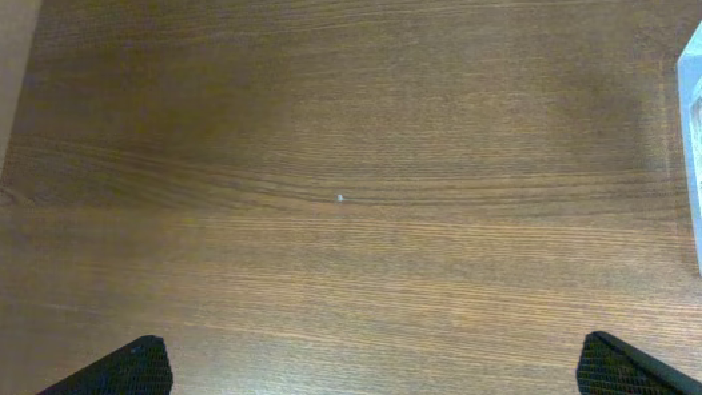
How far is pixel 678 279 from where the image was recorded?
0.27m

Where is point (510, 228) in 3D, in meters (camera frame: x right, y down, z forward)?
(0.116, 0.023, 0.308)

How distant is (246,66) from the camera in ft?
1.36

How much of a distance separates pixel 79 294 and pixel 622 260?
1.516 ft

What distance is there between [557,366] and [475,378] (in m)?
0.06

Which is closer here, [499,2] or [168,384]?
[168,384]

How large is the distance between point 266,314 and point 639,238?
283mm

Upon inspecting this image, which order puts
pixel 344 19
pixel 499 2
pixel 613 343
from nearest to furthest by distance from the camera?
pixel 613 343, pixel 499 2, pixel 344 19

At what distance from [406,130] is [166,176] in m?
0.23

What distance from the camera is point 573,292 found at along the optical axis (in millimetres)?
286

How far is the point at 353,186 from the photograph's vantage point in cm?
35.4

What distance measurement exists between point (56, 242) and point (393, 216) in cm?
33.9

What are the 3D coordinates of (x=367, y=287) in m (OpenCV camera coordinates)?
(0.013, 0.069, 0.333)

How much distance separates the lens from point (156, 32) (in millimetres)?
460

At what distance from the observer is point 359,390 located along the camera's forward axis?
0.32 metres

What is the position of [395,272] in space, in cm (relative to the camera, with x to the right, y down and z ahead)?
(3.4, 5.7, 32.8)

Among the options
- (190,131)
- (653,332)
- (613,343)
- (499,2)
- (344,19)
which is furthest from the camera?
(190,131)

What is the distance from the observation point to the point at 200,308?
375mm

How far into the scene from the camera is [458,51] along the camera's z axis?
35.1cm

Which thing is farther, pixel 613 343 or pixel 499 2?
pixel 499 2

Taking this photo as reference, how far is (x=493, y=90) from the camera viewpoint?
0.34m

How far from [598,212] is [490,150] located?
8.8 cm

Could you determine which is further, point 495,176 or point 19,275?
point 19,275
